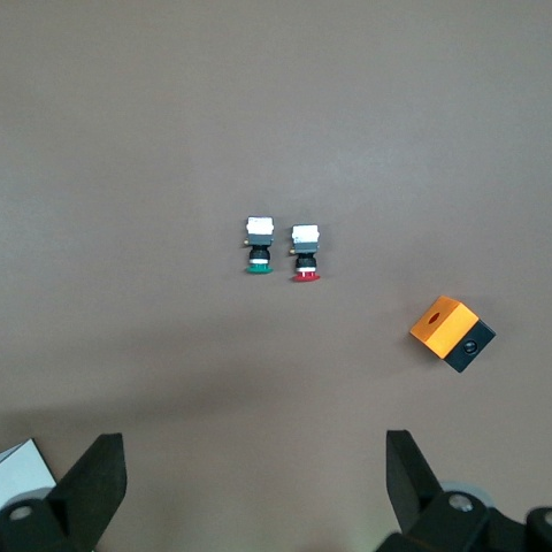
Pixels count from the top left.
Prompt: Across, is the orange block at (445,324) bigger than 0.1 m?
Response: No

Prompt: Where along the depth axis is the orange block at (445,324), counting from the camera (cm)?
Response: About 57.7 cm

